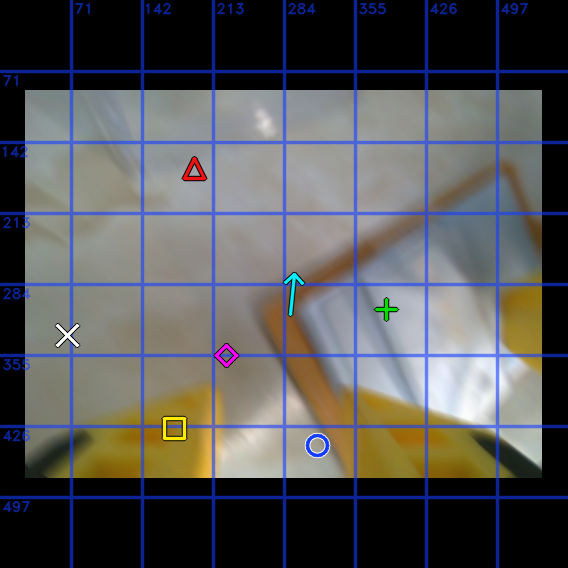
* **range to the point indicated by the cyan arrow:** 0.13 m
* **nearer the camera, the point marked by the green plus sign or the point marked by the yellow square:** the point marked by the yellow square
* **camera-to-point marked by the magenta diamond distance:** 0.12 m
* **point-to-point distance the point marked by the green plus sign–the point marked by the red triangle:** 0.09 m
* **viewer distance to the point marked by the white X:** 0.10 m
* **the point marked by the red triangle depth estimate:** 0.11 m
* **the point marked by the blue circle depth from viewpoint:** 0.13 m
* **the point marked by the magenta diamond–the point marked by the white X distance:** 0.05 m
